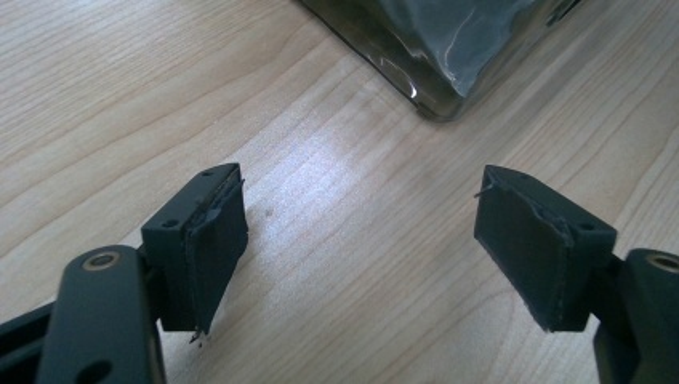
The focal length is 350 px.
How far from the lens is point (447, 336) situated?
10.9 cm

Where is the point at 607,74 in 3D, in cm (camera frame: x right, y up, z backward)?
(11.9, 5.3, -15.3)

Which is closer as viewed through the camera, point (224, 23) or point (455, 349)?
point (455, 349)

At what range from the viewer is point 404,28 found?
0.407 feet

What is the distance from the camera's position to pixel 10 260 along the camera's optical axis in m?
0.102

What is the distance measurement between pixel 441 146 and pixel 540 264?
0.242ft

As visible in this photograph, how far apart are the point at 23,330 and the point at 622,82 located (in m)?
0.216

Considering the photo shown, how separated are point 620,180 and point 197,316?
0.157 m

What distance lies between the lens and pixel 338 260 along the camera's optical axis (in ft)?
0.372

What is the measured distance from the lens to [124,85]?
0.125 m

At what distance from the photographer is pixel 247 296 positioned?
107mm

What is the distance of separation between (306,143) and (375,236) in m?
0.041

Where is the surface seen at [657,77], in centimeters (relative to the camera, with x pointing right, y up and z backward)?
(14.3, 5.2, -15.6)

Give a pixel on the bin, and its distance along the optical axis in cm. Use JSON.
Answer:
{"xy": [449, 88], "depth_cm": 12.6}

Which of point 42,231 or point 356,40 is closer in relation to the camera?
point 42,231

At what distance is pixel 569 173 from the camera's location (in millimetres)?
134

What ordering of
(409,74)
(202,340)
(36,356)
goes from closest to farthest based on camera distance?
(36,356)
(202,340)
(409,74)

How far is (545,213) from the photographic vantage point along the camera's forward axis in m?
0.063
